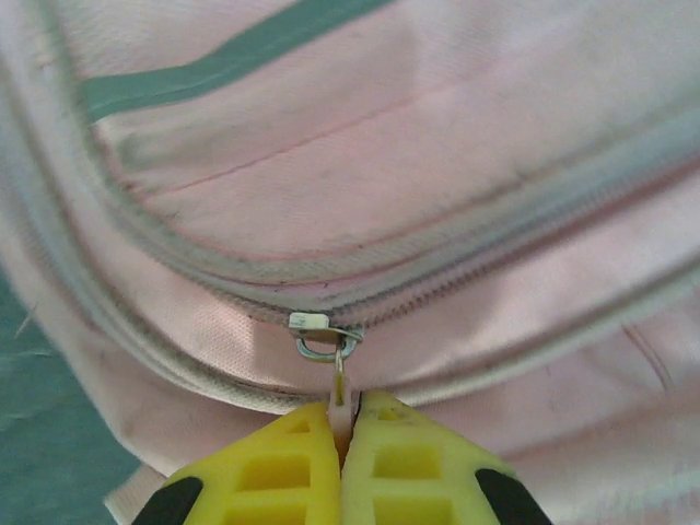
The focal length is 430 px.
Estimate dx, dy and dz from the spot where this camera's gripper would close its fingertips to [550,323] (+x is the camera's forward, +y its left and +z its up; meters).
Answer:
(0.015, -0.051, 0.020)

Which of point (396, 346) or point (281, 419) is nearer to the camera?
point (281, 419)

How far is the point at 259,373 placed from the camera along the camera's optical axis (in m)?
0.112

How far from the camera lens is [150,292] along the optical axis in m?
0.113

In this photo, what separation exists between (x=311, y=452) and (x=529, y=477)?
7.1cm

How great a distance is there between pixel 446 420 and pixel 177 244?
8.3 centimetres

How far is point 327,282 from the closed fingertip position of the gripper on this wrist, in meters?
0.033

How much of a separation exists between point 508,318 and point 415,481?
59 mm

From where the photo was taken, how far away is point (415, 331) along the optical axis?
4.32 inches

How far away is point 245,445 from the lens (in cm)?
7.2

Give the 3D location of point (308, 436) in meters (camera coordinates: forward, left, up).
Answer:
(0.075, 0.006, -0.030)

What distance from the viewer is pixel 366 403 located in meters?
0.087

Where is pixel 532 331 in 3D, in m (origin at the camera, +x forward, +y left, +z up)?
(0.108, -0.047, -0.017)

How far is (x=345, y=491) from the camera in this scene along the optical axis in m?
0.061

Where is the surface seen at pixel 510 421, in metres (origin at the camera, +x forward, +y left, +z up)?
(0.112, -0.043, -0.041)

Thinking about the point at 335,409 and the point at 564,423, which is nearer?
the point at 335,409

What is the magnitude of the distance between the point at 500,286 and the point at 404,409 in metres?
0.044

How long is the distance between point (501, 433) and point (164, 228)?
0.336ft

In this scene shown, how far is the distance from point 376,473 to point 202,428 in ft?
0.237

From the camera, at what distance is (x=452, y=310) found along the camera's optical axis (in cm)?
10.9

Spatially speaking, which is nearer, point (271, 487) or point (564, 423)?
point (271, 487)

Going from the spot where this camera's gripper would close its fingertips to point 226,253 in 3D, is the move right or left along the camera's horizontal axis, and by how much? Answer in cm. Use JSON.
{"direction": "left", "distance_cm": 3.1}

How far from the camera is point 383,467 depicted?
0.228ft

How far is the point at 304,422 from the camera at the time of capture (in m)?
0.080
